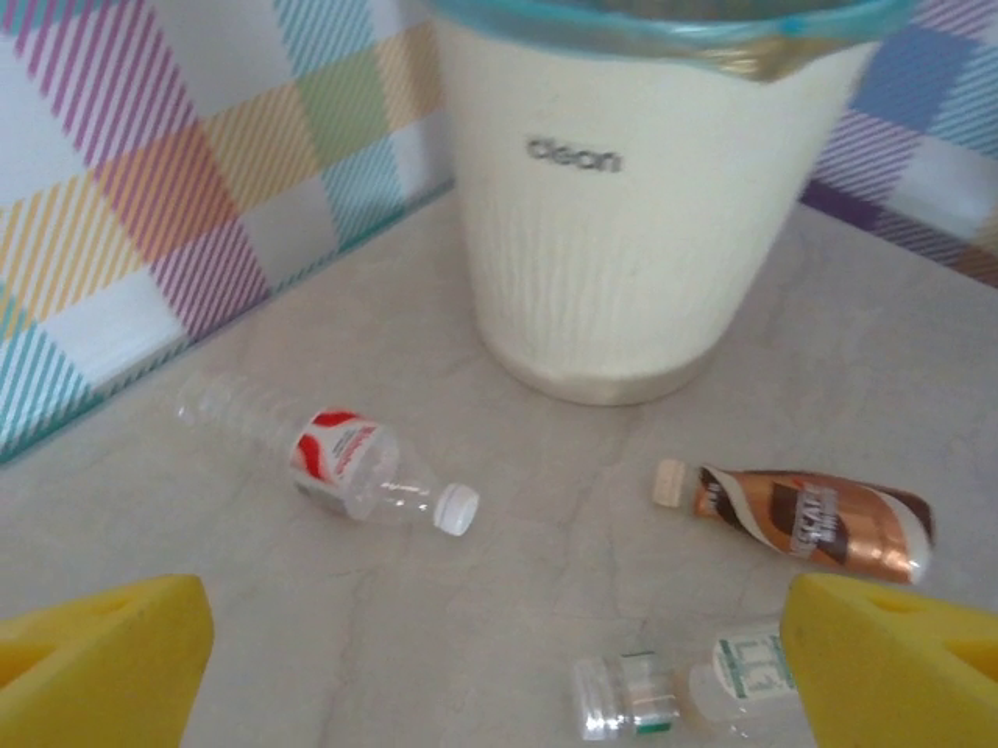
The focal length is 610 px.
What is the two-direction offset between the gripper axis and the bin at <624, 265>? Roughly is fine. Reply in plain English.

To center the bin at <624, 265> on the tool axis, the gripper moves 8 cm right and 3 cm down.

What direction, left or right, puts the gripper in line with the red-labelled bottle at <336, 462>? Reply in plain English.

In the photo, the red-labelled bottle at <336, 462> is found to the left of the gripper.

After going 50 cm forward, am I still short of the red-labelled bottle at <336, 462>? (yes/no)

no

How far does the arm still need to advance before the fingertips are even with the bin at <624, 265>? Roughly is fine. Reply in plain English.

Depth-wise, along the approach, the bin at <624, 265> lies in front of the fingers by 29 cm.

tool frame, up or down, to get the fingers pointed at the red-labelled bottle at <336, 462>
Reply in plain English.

In the gripper's frame, pointing straight at the red-labelled bottle at <336, 462> requires the gripper to move down.

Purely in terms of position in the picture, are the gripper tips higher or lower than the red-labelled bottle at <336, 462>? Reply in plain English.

The gripper tips are lower in the picture.

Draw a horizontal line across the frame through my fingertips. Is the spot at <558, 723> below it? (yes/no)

Yes.

